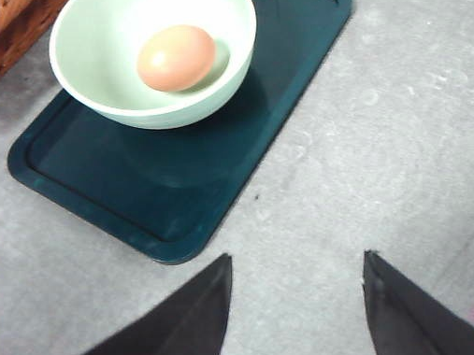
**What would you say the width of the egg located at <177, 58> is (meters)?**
0.053 m.

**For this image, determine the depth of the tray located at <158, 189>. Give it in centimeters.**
29.5 cm.

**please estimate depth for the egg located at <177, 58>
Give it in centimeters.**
28.8 cm.

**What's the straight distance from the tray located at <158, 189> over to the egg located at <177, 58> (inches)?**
3.6 in.

